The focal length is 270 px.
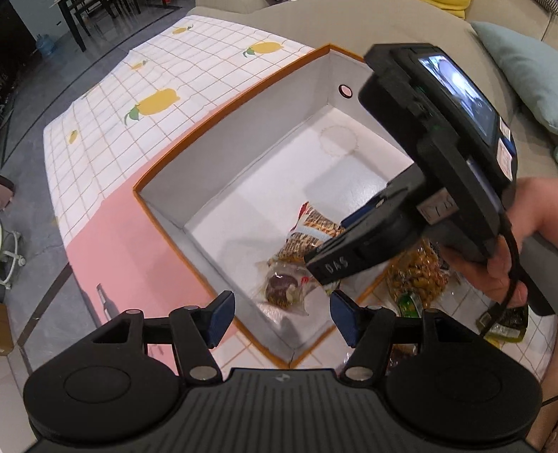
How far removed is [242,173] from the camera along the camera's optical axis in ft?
1.14

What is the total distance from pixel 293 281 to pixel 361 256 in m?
0.13

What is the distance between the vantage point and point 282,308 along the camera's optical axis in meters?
0.27

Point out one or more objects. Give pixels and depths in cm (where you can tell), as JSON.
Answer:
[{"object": "green packet", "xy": [408, 301], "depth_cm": 23.7}, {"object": "brown snack", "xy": [281, 287], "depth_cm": 26.2}, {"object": "orange printed snack bag", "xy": [309, 230], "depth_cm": 26.2}, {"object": "lemon-print tablecloth", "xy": [139, 103], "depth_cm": 45.0}, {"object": "dark packet", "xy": [501, 322]}]

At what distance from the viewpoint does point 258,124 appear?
30.2 cm

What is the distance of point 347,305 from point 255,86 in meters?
0.24

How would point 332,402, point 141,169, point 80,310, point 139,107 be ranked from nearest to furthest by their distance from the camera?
point 332,402
point 141,169
point 139,107
point 80,310

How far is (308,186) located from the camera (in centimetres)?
33.3

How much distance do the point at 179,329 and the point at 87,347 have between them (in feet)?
0.11

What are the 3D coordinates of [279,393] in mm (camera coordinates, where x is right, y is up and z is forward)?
(0, -39, 53)

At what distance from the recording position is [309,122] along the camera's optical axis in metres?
0.37

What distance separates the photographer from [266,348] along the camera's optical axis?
173mm

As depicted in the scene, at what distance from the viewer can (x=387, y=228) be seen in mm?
119

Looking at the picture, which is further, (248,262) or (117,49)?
(117,49)

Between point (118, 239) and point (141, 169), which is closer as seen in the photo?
point (118, 239)

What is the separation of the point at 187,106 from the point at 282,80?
0.23 m

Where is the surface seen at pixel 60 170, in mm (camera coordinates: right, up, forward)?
(-480, 128, 424)

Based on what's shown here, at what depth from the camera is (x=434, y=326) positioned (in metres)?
0.07
